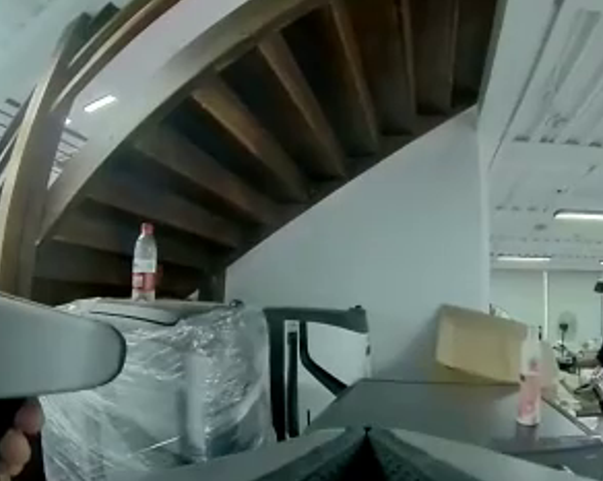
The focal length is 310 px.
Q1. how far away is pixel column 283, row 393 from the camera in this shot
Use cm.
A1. 140 centimeters

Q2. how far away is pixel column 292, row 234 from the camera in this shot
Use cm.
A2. 213 centimeters

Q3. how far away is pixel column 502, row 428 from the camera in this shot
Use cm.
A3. 48 centimeters

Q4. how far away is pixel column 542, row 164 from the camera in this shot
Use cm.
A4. 231 centimeters

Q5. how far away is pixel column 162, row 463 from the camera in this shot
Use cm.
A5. 64 centimeters

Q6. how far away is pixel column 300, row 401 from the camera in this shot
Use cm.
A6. 137 centimeters

